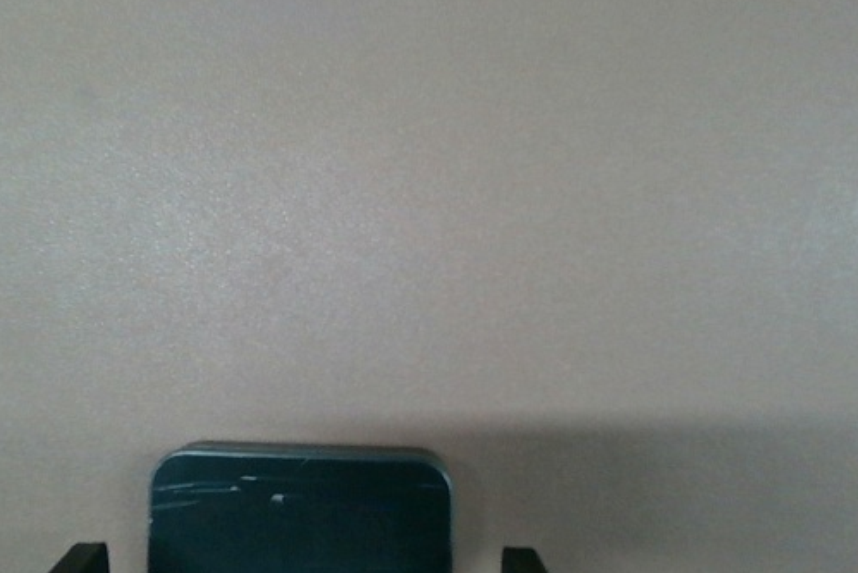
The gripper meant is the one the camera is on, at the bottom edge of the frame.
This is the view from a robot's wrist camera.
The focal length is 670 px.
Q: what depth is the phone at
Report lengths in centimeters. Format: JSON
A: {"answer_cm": 15.9}
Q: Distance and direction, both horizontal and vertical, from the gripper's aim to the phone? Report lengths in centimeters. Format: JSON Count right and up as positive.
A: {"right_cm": -0.2, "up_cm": 0.4}
